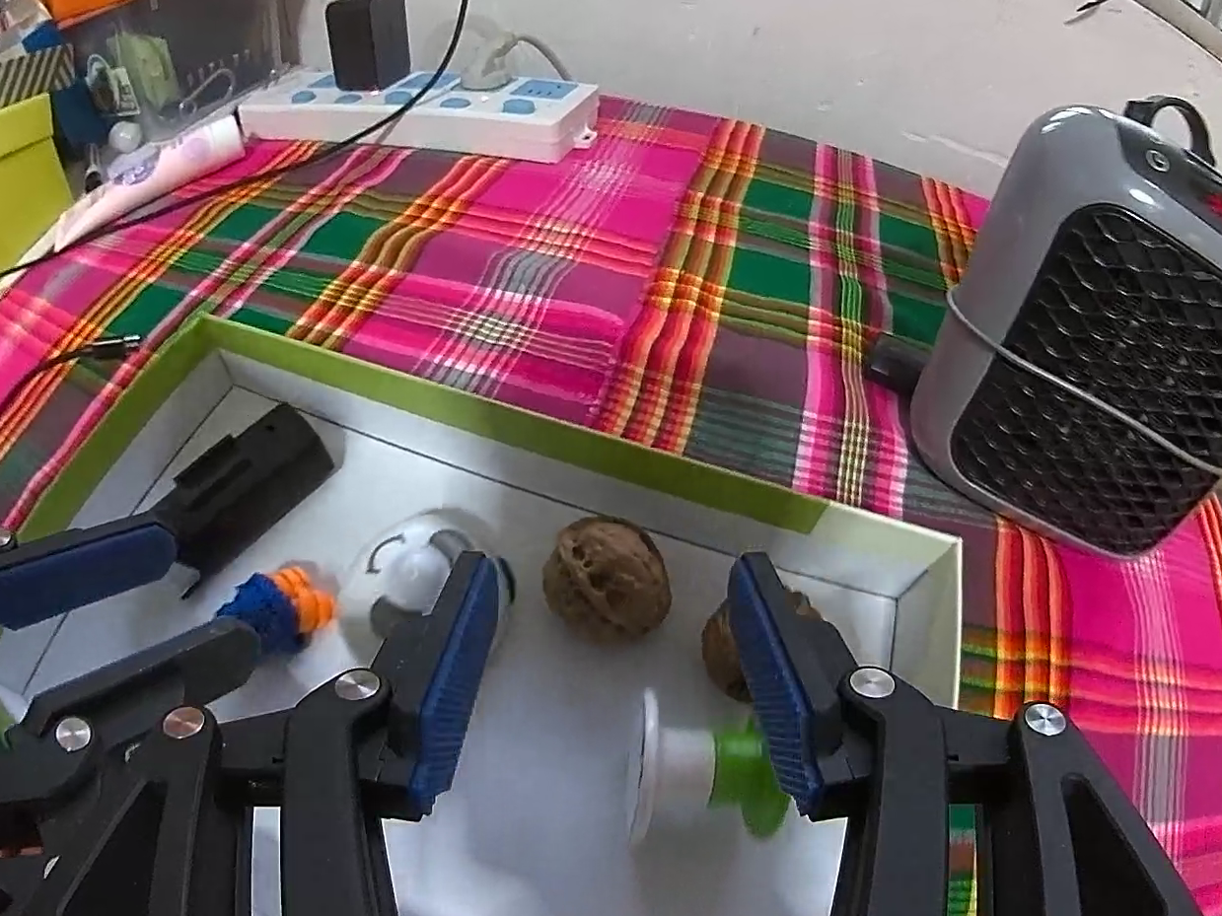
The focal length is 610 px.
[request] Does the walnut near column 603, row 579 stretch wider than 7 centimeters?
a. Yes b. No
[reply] b
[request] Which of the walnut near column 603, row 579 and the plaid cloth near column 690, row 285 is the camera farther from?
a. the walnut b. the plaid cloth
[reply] b
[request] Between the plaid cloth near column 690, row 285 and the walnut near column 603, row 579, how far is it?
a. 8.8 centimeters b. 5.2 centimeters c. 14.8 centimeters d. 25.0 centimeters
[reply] c
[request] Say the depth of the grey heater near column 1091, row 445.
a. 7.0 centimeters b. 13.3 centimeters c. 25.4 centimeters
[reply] b
